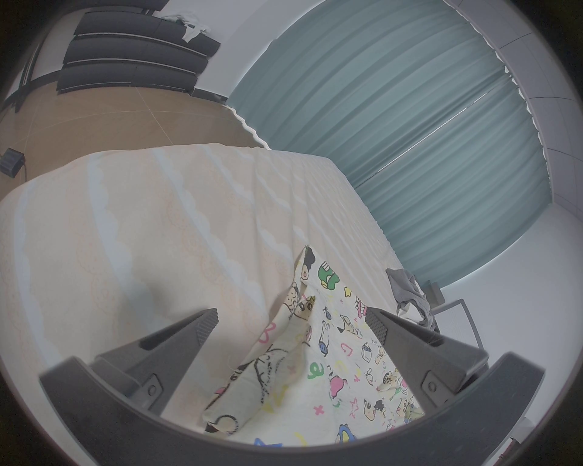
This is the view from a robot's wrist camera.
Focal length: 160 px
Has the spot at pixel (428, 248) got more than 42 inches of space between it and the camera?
Yep.

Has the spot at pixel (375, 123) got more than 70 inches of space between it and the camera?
Nope.

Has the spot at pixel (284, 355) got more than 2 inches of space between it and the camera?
Yep.

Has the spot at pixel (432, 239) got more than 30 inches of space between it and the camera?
Yep.

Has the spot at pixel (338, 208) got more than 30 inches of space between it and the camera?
Nope.

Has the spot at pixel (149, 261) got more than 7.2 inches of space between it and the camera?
Nope.

